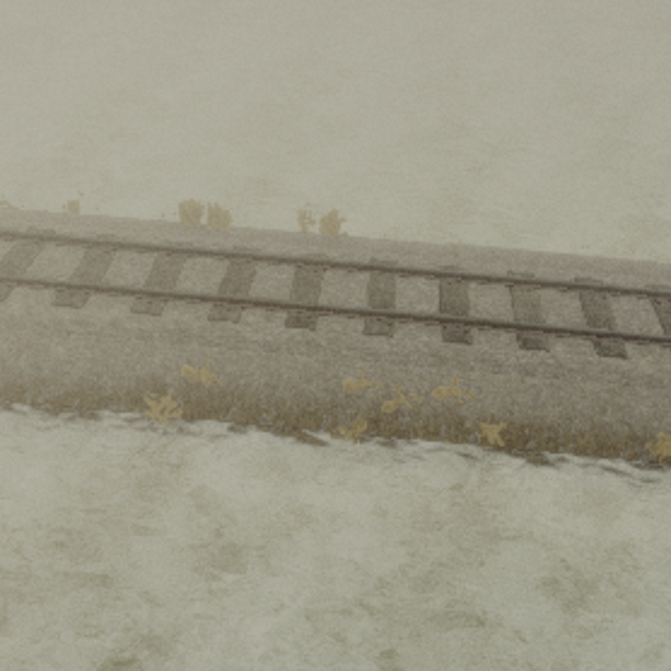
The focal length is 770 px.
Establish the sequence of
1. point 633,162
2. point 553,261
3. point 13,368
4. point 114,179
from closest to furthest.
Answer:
1. point 13,368
2. point 553,261
3. point 114,179
4. point 633,162

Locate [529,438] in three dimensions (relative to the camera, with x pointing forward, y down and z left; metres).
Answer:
(12.79, 1.71, -3.26)

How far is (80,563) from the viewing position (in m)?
11.4

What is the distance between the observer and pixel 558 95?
91.3ft

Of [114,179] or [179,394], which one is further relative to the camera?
[114,179]

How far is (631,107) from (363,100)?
972cm

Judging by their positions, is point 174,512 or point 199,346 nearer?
point 174,512

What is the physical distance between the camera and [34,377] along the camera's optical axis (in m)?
13.3

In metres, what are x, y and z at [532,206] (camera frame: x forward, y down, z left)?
(20.95, -3.55, -5.42)

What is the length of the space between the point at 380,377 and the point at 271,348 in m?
2.00

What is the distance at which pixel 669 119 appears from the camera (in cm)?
2661

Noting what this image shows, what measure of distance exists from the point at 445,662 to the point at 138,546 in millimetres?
4784

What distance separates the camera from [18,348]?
44.3 ft

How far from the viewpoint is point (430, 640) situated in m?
10.7

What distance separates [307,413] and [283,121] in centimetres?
1420

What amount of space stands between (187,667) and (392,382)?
545 centimetres

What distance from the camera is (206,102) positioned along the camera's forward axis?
2533 cm

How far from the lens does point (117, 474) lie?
12809mm

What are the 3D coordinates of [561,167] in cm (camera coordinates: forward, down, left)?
(2300, -506, -683)

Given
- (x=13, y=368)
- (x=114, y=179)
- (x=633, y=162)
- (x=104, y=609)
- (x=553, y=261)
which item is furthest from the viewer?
(x=633, y=162)

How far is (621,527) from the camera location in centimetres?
1235

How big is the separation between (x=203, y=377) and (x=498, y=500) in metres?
5.25

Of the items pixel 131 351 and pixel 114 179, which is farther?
pixel 114 179
